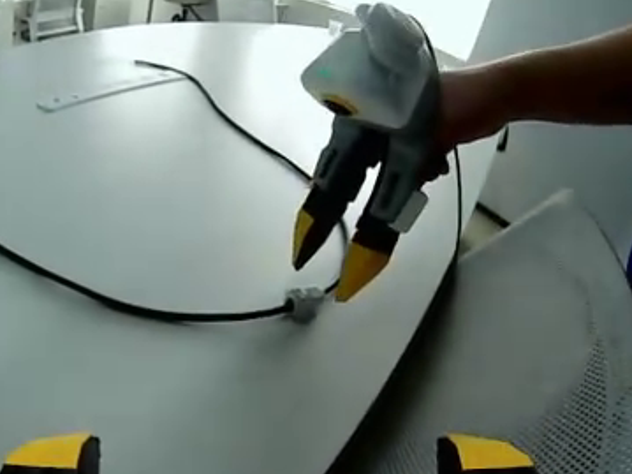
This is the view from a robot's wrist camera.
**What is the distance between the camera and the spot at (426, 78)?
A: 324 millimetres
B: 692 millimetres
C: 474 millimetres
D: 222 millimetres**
D

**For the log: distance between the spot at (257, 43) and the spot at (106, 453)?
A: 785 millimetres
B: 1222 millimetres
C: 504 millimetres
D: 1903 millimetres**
B

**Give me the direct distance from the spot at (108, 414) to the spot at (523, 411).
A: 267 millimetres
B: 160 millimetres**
A

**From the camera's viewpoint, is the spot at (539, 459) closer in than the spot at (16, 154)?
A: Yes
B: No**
A

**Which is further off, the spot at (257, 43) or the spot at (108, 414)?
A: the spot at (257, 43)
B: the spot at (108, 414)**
A

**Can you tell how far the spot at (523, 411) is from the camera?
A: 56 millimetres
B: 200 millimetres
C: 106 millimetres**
B

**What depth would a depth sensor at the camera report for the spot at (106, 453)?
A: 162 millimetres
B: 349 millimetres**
A

